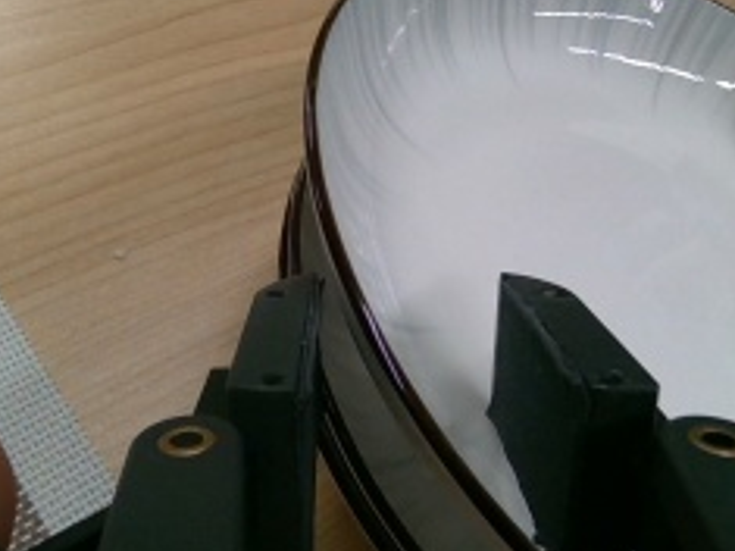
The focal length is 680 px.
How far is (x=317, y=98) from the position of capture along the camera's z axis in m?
0.120

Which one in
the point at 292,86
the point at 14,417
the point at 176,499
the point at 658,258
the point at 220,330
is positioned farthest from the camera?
the point at 292,86

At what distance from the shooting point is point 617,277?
172 millimetres

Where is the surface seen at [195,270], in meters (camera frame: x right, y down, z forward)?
(-0.042, -0.001, 0.164)

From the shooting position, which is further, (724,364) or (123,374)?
(724,364)

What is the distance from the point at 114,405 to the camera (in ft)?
0.459

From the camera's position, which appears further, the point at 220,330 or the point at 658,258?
the point at 658,258

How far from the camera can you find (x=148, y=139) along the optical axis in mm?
181

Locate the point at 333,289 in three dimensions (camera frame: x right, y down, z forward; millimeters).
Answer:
(-5, 2, 91)

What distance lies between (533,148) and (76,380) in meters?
0.125

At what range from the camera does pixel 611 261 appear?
0.571ft

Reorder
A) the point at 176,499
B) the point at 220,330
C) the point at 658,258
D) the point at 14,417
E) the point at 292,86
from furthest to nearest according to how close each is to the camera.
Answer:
the point at 292,86 → the point at 658,258 → the point at 220,330 → the point at 14,417 → the point at 176,499

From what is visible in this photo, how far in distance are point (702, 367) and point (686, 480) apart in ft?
0.387

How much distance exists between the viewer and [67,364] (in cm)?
14.2

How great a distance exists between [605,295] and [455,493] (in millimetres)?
104

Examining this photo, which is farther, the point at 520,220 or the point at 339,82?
the point at 520,220

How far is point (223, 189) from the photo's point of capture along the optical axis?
180 mm

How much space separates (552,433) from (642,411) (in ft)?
0.038

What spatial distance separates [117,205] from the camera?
0.167 meters

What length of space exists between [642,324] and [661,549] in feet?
0.354

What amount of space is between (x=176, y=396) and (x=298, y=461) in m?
0.078

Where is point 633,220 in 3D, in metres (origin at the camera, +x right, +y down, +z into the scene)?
(0.070, -0.014, 0.182)

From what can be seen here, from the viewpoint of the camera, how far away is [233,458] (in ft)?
0.211
